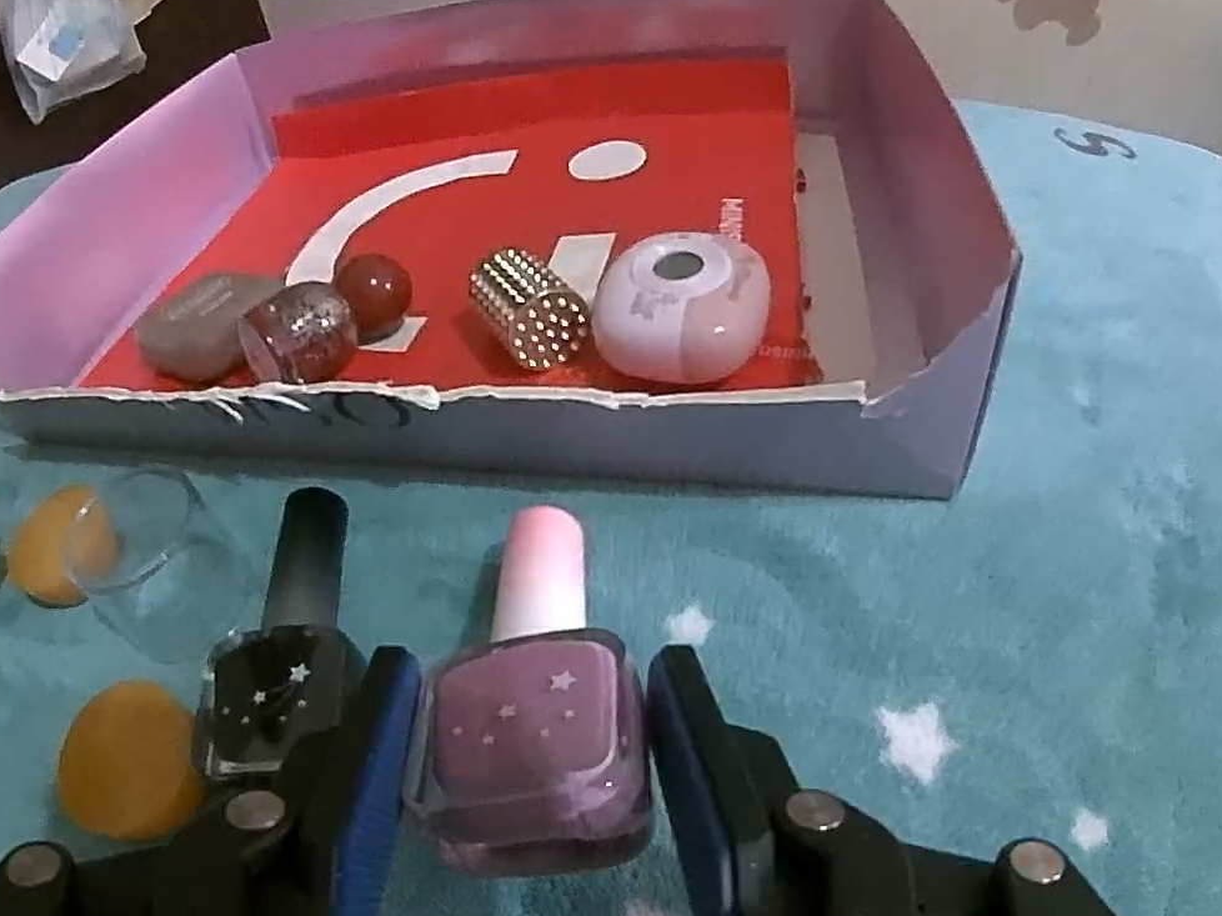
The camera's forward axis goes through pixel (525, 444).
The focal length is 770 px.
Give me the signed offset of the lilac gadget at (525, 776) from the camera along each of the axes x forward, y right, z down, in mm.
(102, -1, 43)
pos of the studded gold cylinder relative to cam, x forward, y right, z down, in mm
(203, -1, -46)
